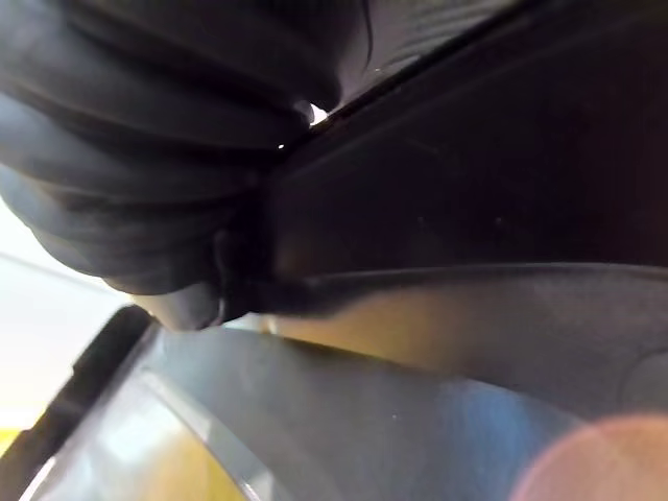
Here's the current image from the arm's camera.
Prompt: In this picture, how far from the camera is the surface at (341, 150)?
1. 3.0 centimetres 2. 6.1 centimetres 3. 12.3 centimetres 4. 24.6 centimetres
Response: 2

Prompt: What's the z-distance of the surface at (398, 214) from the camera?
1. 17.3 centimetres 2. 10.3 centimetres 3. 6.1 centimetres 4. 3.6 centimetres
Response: 3

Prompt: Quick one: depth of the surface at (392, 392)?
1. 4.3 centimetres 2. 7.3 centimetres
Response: 2

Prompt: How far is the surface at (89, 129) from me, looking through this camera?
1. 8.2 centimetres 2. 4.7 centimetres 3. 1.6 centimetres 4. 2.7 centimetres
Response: 2

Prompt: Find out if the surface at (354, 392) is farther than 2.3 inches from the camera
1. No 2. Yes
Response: 2

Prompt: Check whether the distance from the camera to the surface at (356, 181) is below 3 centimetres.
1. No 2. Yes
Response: 1

